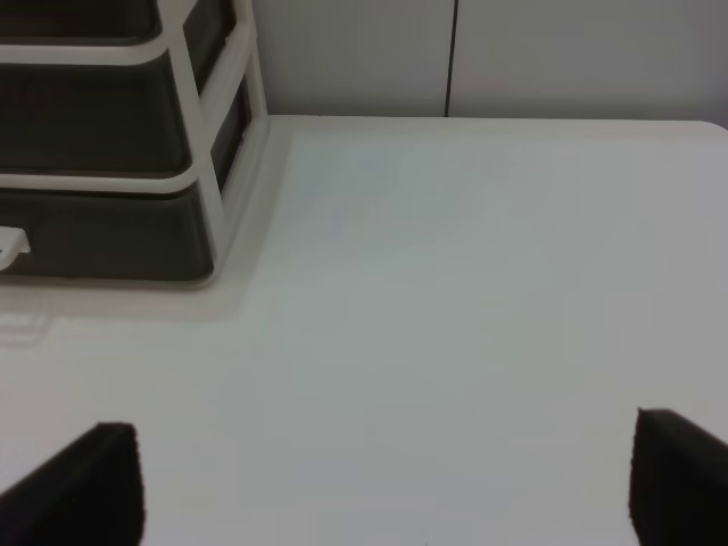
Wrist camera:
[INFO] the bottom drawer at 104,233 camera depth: 453 mm
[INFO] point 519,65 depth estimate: 634 mm
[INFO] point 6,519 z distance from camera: 86 mm
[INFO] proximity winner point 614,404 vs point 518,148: point 614,404
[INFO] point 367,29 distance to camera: 614 mm
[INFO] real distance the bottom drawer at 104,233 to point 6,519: 392 mm
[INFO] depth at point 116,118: 398 mm
